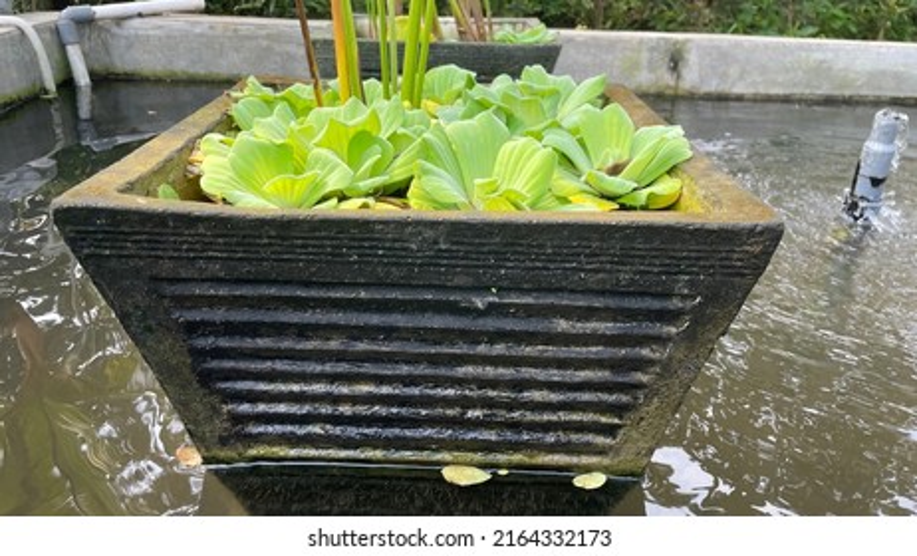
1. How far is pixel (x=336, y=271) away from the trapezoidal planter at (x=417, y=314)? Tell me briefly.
It's about 2.6 inches.
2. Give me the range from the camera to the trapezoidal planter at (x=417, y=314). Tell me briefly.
31.9 inches or so.
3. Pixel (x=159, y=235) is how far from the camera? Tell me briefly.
29.8 inches from the camera.
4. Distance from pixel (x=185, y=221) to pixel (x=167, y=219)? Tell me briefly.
About 0.4 inches apart.
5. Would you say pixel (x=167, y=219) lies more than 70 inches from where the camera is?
No
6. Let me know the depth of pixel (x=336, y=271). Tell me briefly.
Pixel (x=336, y=271) sits about 30.8 inches away.
